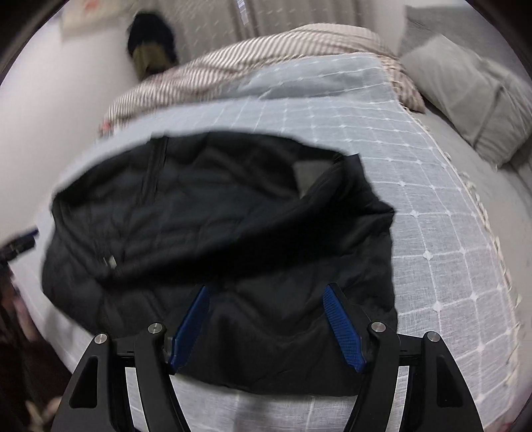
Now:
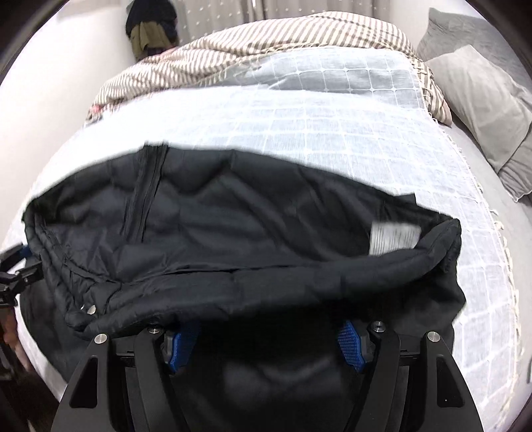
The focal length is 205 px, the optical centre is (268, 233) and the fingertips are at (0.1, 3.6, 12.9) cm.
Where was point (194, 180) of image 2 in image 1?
[187, 155]
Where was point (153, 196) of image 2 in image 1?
[161, 169]
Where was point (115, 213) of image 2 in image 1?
[133, 186]
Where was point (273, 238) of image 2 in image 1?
[239, 184]
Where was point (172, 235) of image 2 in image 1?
[175, 193]
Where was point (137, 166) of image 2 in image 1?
[148, 152]
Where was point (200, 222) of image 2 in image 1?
[193, 181]
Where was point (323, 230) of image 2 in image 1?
[267, 174]
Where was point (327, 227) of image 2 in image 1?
[268, 172]
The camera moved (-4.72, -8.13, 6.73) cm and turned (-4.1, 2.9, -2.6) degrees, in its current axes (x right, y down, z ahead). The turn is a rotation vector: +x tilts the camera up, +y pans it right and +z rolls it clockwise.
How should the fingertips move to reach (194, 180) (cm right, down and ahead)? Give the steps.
Match in image 1: (187, 155)
Lens distortion: too large to triangulate
Depth by eye ≈ 18.0 cm
Right of the camera ≈ -7.0 cm
Down from the camera ≈ -5.0 cm
Offset = (right, down, depth) - fingertips = (-7.0, -5.0, 18.0) - (0.1, 3.6, 12.9) = (-7.1, -8.6, 5.1) cm
Between the fingers? no
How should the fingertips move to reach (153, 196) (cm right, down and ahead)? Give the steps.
Match in image 1: (161, 169)
Lens distortion: too large to triangulate
Depth by eye ≈ 18.4 cm
Right of the camera ≈ -11.8 cm
Down from the camera ≈ -3.9 cm
Offset = (right, down, depth) - fingertips = (-11.8, -3.9, 18.4) - (0.1, 3.6, 12.9) = (-11.9, -7.5, 5.5) cm
Between the fingers? no
